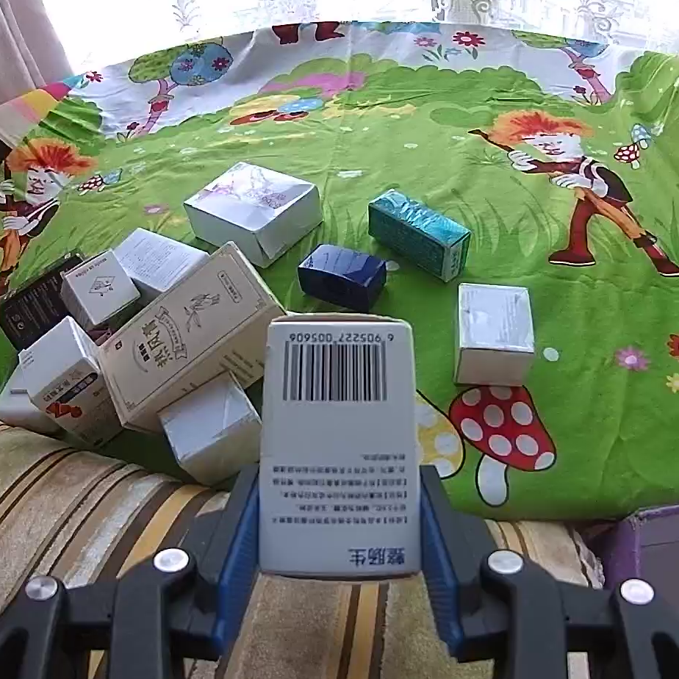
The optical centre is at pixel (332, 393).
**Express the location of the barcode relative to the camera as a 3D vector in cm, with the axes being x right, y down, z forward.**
[-0.1, 0.4, 11.6]

